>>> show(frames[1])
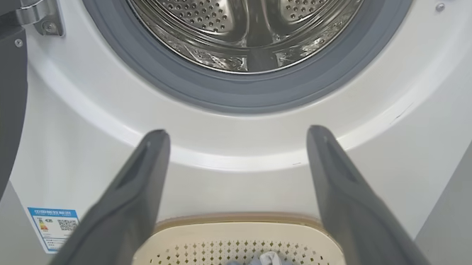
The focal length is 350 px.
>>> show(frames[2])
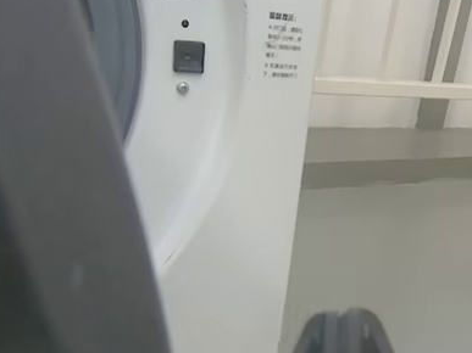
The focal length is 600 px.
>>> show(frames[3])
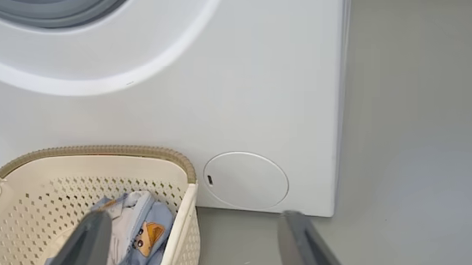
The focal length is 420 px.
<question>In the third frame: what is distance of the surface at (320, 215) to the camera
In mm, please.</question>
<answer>Depth: 523 millimeters.</answer>
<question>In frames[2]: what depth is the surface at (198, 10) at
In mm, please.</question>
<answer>Maybe 413 millimeters.</answer>
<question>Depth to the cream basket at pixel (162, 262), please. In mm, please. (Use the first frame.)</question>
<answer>Depth: 488 millimeters.</answer>
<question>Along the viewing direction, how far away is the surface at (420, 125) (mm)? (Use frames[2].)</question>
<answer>1686 millimeters or so.</answer>
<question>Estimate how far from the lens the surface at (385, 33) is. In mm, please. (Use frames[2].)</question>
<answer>Estimated at 1452 millimeters.</answer>
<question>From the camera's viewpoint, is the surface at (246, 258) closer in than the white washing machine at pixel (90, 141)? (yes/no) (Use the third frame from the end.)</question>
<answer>No.</answer>
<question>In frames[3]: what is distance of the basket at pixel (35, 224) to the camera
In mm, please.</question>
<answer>The camera is 547 millimeters from the basket at pixel (35, 224).</answer>
